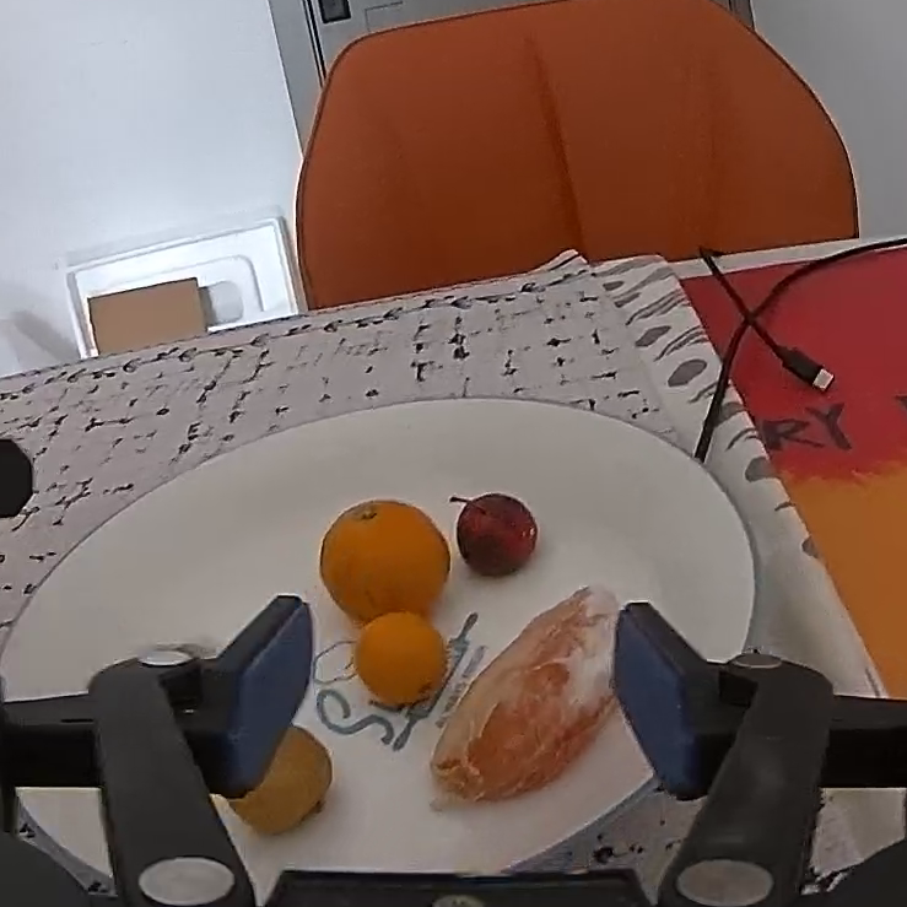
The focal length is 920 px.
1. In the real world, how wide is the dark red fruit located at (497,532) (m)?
0.025 meters
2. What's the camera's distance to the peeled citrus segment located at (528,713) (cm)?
20.3 centimeters
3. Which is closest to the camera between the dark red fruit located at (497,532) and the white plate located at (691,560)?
the white plate
